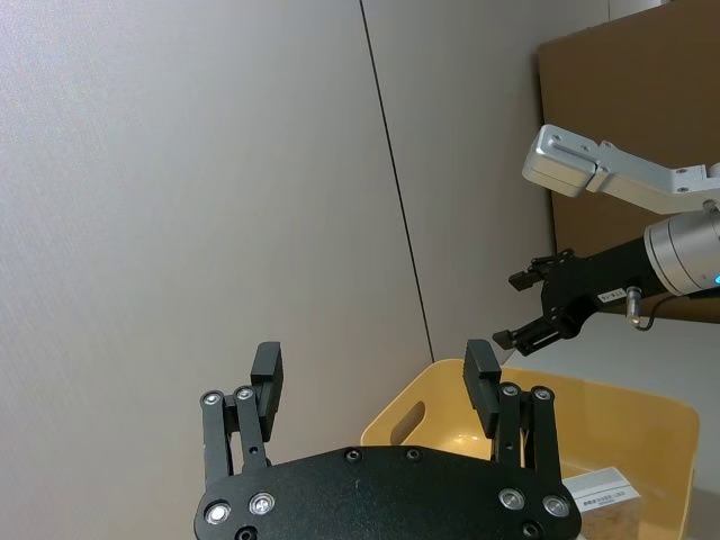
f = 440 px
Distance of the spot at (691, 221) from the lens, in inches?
About 12.1 in.
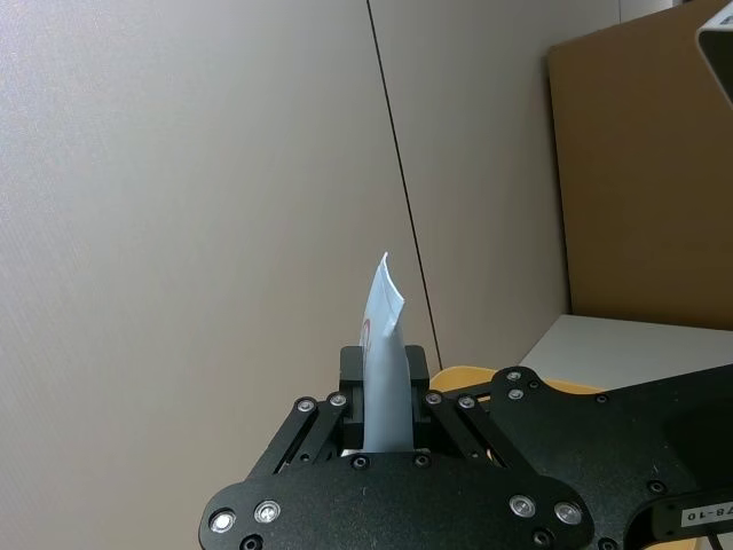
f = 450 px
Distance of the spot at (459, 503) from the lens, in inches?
About 4.2 in.
